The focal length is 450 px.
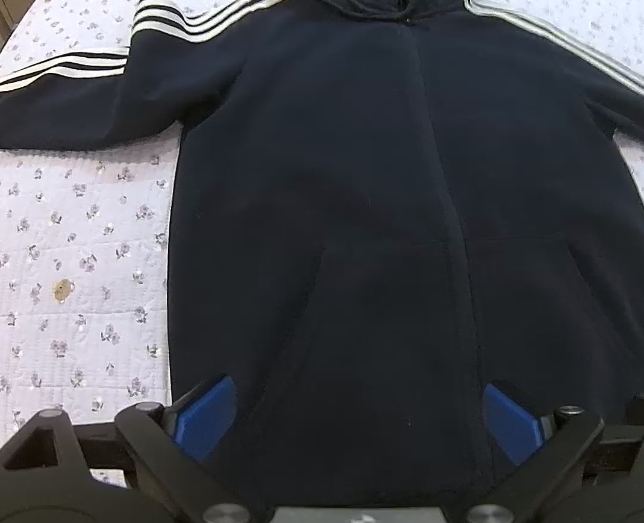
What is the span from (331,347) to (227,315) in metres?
0.094

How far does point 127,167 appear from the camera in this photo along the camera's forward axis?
0.459 meters

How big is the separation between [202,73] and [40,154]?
22.3cm

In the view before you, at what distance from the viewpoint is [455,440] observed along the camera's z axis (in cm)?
34.6

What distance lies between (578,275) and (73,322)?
0.506 m

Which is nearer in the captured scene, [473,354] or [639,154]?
[473,354]

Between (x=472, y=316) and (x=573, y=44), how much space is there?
1.620ft

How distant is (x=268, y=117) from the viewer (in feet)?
1.554

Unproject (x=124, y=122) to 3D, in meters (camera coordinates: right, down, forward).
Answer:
(-0.219, -0.153, 0.448)

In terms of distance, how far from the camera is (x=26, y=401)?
0.356m

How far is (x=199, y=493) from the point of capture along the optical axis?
6.6cm

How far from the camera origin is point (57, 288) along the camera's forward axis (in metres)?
0.402

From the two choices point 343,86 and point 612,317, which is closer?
point 612,317

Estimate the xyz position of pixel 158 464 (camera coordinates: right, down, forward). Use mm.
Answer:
(-31, 37, 74)

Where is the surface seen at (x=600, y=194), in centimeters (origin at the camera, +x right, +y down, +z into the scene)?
(32.2, -8.2, 45.0)

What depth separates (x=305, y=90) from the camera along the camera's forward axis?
19.43 inches

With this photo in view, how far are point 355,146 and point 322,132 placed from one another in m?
0.038

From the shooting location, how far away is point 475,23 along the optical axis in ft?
1.851

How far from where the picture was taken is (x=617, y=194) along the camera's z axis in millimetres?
453

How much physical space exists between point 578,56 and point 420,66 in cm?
26.9

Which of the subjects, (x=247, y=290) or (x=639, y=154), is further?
(x=639, y=154)
